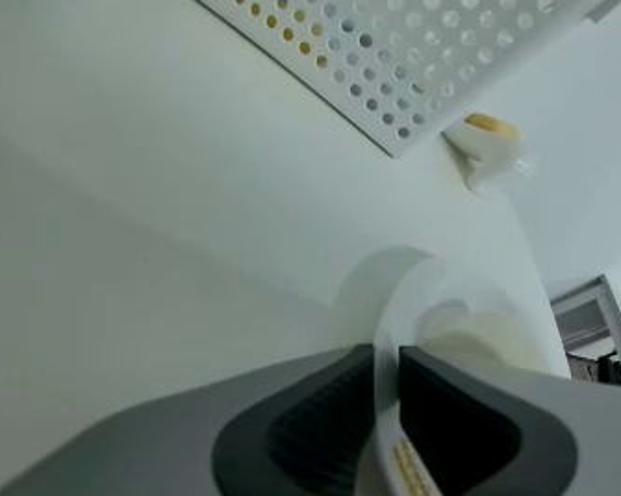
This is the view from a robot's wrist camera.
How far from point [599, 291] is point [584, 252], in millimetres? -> Somewhere around 306mm.
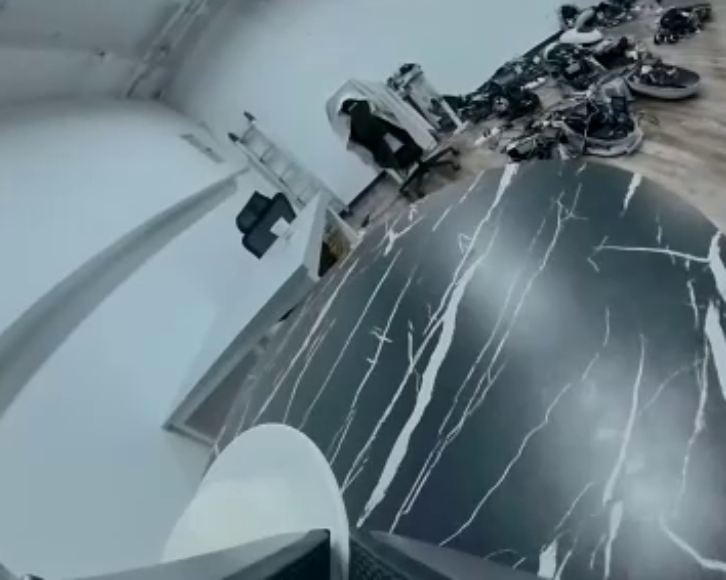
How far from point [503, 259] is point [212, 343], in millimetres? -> Somewhere around 1228mm.
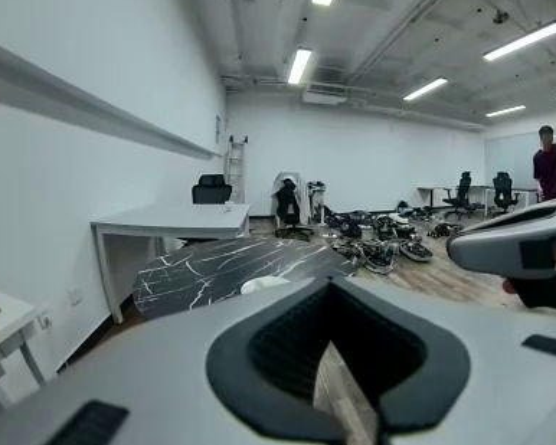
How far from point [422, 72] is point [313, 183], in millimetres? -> Somewhere around 3621mm.
